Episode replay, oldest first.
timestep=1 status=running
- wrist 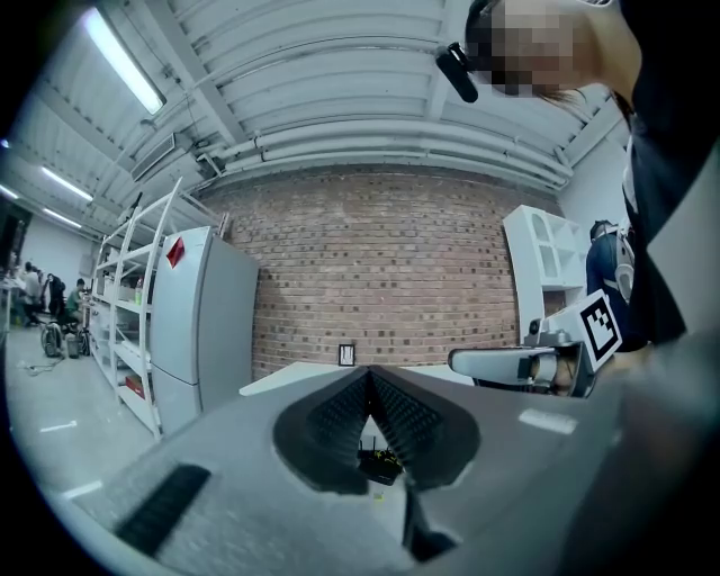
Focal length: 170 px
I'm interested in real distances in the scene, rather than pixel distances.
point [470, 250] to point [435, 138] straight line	1.05 m
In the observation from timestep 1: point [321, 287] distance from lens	1.26 m
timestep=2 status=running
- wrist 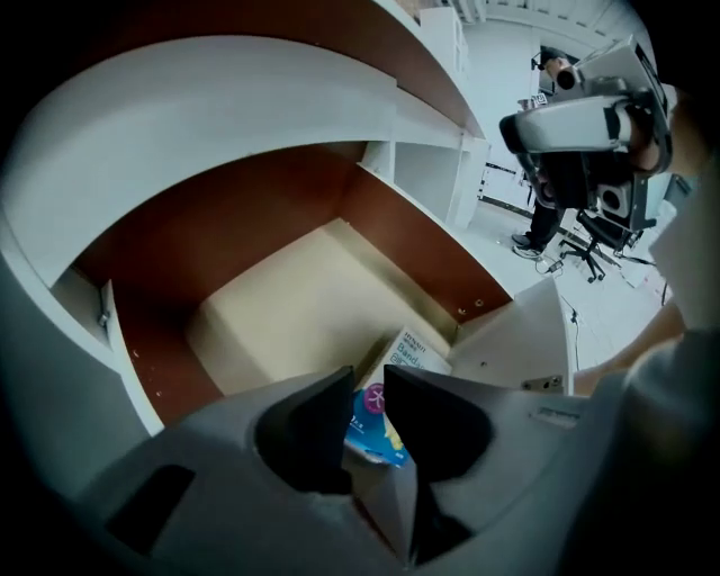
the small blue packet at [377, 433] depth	0.14 m
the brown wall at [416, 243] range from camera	0.22 m
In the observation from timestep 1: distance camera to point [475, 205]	1.34 m
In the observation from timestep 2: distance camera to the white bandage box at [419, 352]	0.19 m
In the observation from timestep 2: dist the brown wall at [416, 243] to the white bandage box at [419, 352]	0.14 m
